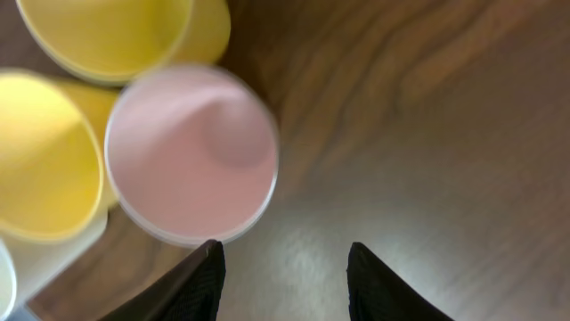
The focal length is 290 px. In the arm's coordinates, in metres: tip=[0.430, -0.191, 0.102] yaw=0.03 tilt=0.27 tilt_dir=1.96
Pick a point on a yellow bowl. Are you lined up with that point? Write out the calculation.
Yellow bowl: at (56, 191)
Spot straight below the gripper: (298, 180)
Error right in the picture ≈ -0.123 m
Error up in the picture ≈ 0.008 m (measured parallel to the ground, though from here the point appears below the landing spot)
Picture right, in the arm's axes = (cos(yaw), sin(yaw)) = (cos(0.03), sin(0.03)) = (1.000, 0.030)
Picture up, in the arm's axes = (-sin(yaw), cos(yaw)) = (-0.030, 1.000)
Move = error right × picture right + error up × picture up = -0.123 × (1.000, 0.030) + 0.008 × (-0.030, 1.000) = (-0.123, 0.004) m
New position = tip + move = (0.430, -0.191) + (-0.123, 0.004) = (0.307, -0.187) m
Distance to move = √((-0.123)² + 0.004²) = 0.123 m
Lined up (within 0.02 m)? 0.123 ≥ 0.02, so no
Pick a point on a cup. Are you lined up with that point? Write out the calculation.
Cup: at (109, 39)
Spot straight below the gripper: (298, 180)
Error right in the picture ≈ -0.094 m
Error up in the picture ≈ 0.084 m
Picture right, in the arm's axes = (cos(yaw), sin(yaw)) = (cos(0.03), sin(0.03)) = (1.000, 0.030)
Picture up, in the arm's axes = (-sin(yaw), cos(yaw)) = (-0.030, 1.000)
Move = error right × picture right + error up × picture up = -0.094 × (1.000, 0.030) + 0.084 × (-0.030, 1.000) = (-0.097, 0.081) m
New position = tip + move = (0.430, -0.191) + (-0.097, 0.081) = (0.333, -0.110) m
Distance to move = √((-0.097)² + 0.081²) = 0.126 m
Lined up (within 0.02 m)? 0.126 ≥ 0.02, so no
